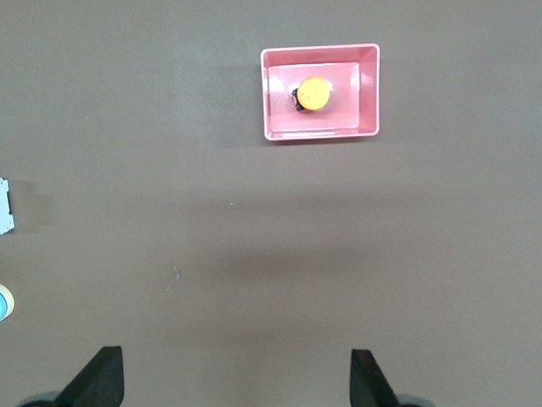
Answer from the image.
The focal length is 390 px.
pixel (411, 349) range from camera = 62 cm
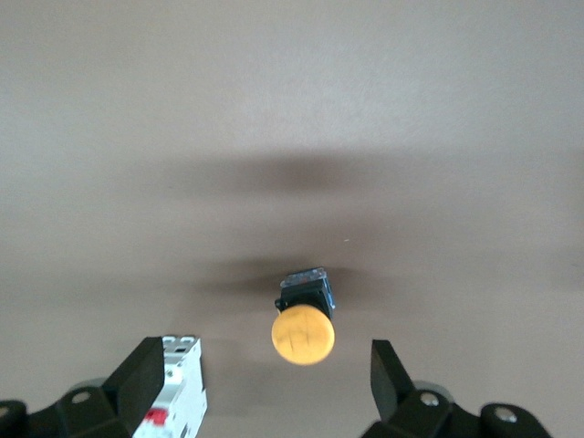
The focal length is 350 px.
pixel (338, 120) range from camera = 26 cm
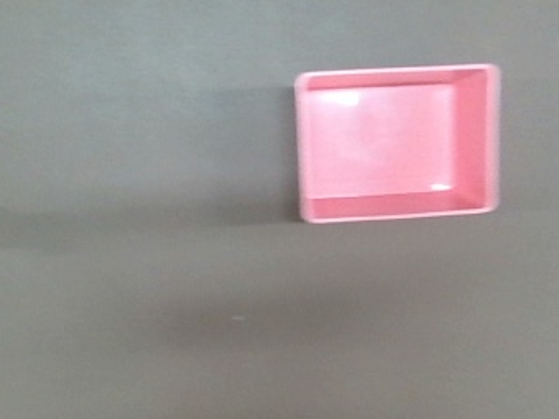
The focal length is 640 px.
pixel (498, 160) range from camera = 55 cm
